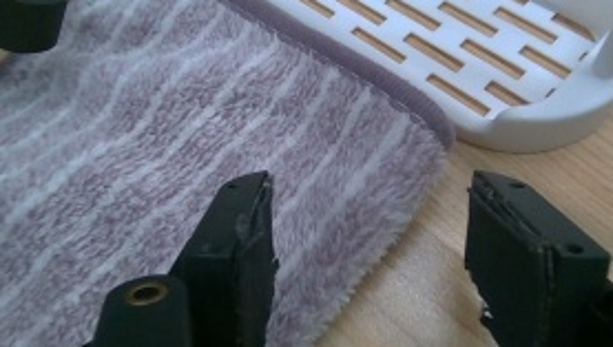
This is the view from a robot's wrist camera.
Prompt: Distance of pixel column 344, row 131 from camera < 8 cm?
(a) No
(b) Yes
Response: (a) No

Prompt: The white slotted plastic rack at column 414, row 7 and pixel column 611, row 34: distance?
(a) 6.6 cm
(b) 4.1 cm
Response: (a) 6.6 cm

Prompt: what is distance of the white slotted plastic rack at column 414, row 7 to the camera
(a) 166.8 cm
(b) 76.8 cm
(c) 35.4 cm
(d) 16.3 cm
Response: (d) 16.3 cm

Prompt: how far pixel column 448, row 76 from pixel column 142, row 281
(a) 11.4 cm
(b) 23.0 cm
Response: (a) 11.4 cm

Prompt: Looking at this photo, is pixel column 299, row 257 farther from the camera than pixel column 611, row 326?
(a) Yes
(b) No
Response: (a) Yes

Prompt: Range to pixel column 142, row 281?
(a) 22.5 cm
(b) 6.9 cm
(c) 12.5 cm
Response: (b) 6.9 cm

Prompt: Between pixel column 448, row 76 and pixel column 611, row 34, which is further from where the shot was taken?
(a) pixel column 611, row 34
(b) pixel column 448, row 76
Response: (b) pixel column 448, row 76

